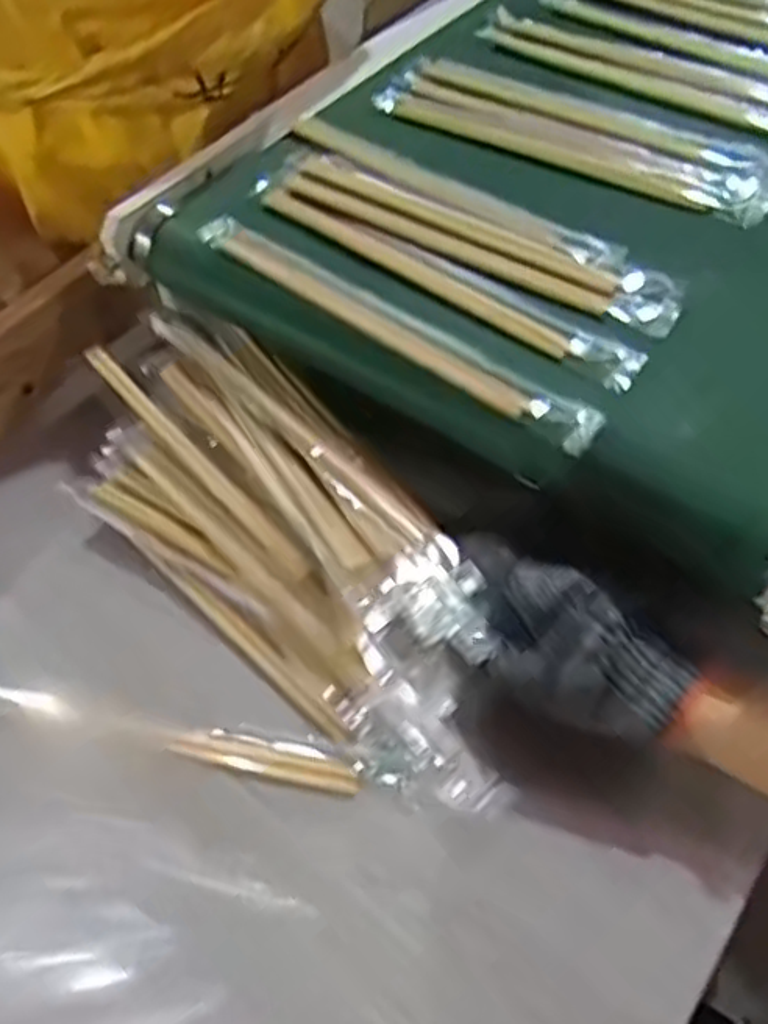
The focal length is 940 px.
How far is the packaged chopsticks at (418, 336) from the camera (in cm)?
47.6
